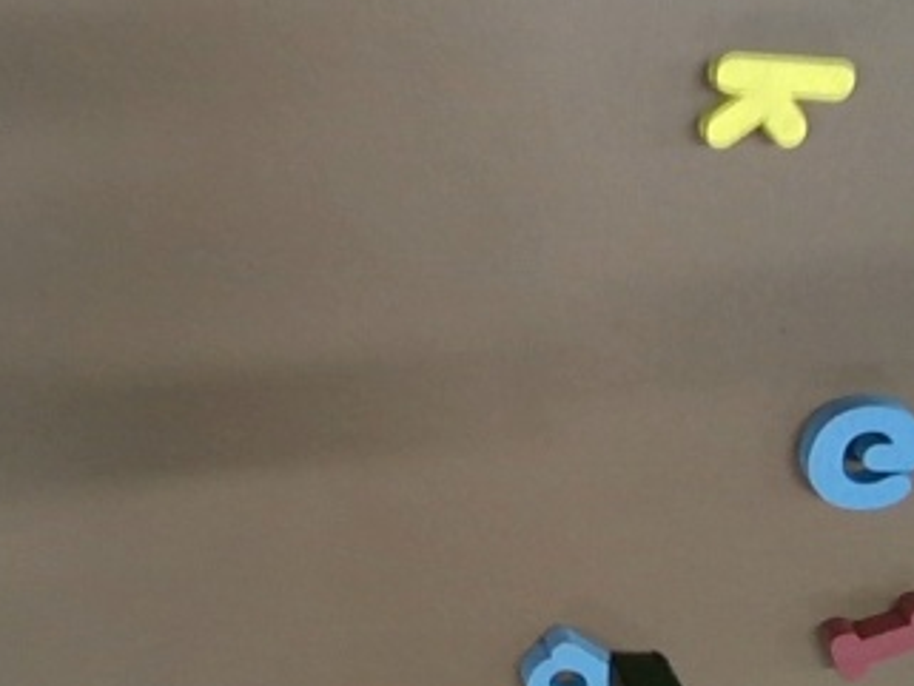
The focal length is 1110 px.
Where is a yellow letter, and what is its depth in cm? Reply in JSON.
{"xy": [773, 101], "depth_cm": 26.3}
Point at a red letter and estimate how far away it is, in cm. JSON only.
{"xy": [886, 636], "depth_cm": 31.3}
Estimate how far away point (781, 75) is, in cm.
26.1
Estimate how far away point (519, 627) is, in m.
0.320
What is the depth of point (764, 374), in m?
0.295
